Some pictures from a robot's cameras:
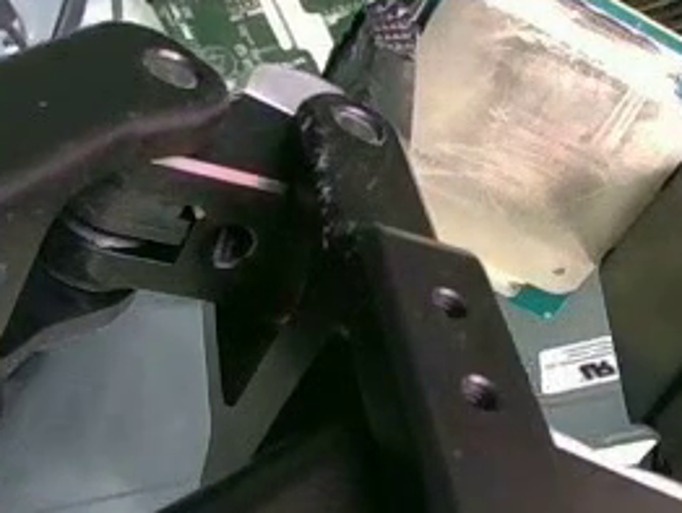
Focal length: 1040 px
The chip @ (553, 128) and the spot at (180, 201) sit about 2.3 inches from each other.
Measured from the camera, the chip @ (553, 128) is 5.6 inches away.
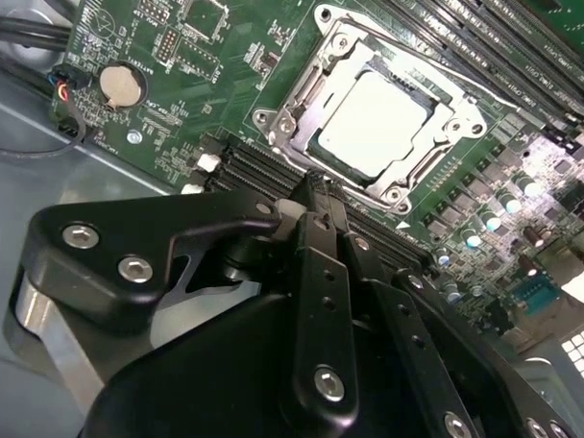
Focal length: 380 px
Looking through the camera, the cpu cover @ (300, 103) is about 7.2 inches away.
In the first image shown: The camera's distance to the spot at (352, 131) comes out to 4.4 inches.
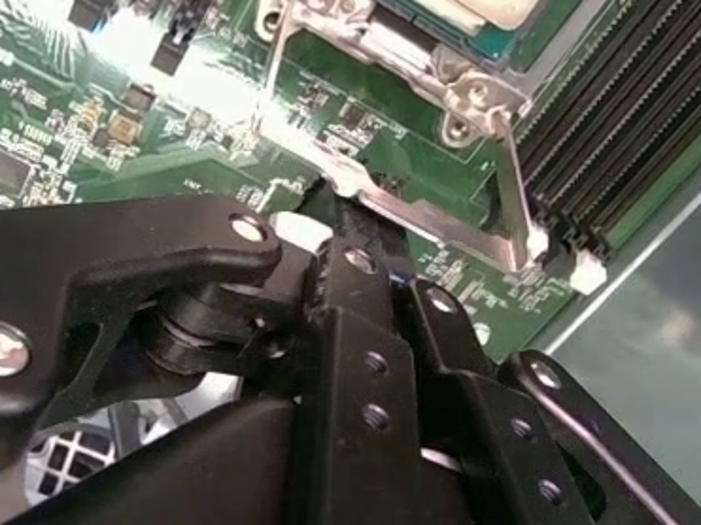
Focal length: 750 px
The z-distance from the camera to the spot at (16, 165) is 7.9 inches.
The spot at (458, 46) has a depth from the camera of 7.2 inches.
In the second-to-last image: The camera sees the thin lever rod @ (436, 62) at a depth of 6.9 inches.
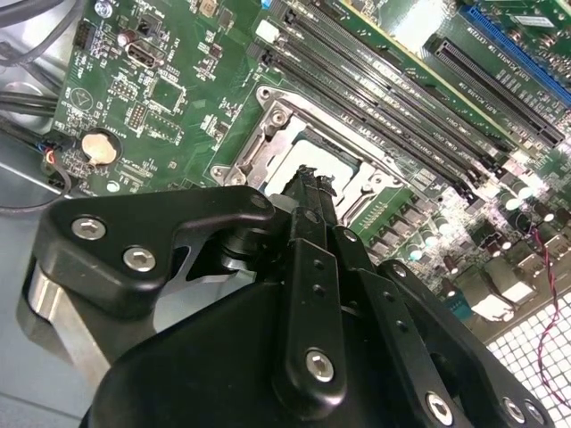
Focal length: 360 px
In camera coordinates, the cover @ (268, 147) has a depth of 7.8 inches.
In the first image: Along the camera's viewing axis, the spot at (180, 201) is 4.2 inches out.
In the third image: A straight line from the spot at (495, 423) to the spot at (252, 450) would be 1.3 inches long.
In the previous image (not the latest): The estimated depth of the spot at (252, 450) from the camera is 3.1 inches.
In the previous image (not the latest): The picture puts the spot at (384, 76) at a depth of 7.5 inches.
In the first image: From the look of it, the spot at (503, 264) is 6.2 inches from the camera.
